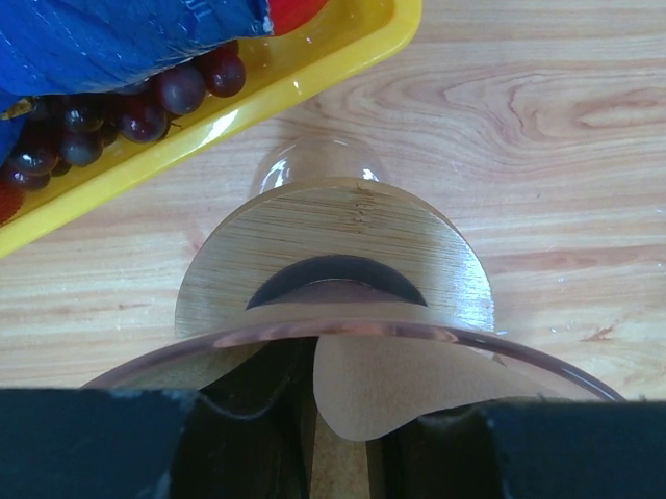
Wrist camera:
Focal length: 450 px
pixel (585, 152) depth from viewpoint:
268 millimeters.
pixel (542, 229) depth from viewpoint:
286 millimeters.
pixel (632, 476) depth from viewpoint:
29 millimeters.
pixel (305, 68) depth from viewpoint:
188 millimeters.
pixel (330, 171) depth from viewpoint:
267 millimeters.
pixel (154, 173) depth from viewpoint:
202 millimeters.
